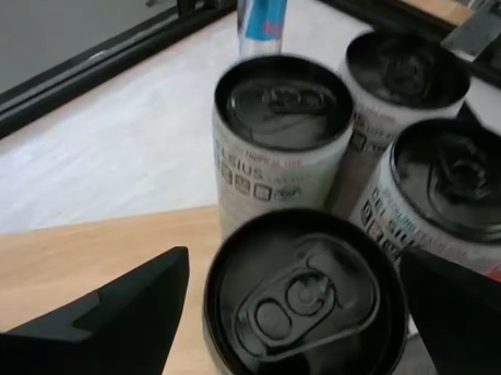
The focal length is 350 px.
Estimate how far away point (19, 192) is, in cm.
33.3
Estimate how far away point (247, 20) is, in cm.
37.0
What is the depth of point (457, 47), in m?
0.480
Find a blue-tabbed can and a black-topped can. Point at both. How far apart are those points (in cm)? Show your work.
Blue-tabbed can: at (270, 21), depth ≈ 36.5 cm
Black-topped can: at (306, 315), depth ≈ 9.2 cm
Offset across the image ≈ 21.6 cm
Depth offset = 36.5 - 9.2 = 27.3 cm
Total distance = √(offset across the image² + depth offset²) = √(21.6² + 27.3²) = 34.8 cm
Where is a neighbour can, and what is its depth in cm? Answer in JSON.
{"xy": [284, 103], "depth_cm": 13.4}
